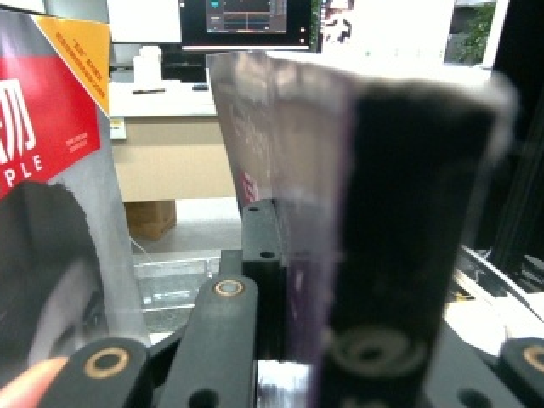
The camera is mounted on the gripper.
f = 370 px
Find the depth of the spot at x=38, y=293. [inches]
About 5.2 in from the camera.
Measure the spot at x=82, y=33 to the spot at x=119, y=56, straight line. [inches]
roughly 188.1 in
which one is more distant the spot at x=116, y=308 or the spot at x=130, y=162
The spot at x=130, y=162 is the farther one.
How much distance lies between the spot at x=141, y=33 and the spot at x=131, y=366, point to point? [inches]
Around 166.0 in, point to point.
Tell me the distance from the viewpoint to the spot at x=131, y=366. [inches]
2.3 in or so.
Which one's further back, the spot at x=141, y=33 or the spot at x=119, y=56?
The spot at x=119, y=56 is further.
